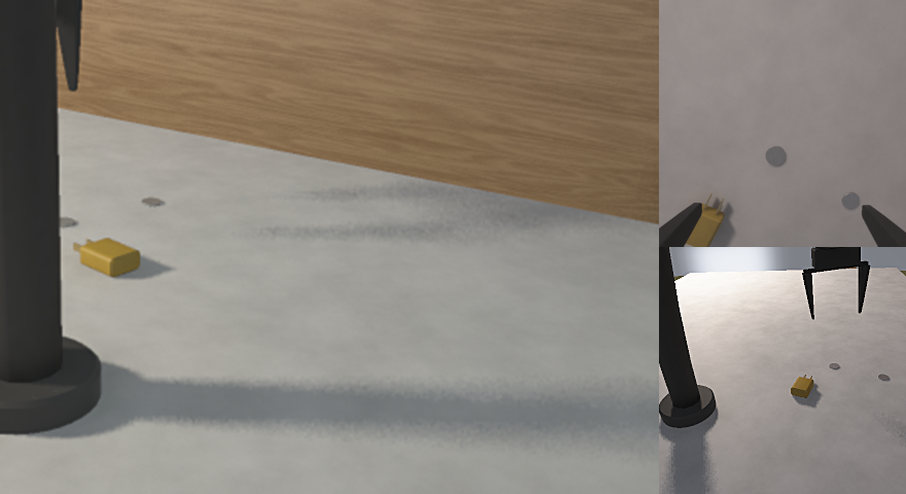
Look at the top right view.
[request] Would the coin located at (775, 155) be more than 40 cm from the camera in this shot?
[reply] no
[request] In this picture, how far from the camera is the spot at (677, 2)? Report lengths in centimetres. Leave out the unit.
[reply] 18.3
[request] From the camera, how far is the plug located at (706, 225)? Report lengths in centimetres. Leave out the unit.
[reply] 20.8
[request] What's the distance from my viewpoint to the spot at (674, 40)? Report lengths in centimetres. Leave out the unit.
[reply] 18.8
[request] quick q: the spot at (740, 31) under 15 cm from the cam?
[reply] no
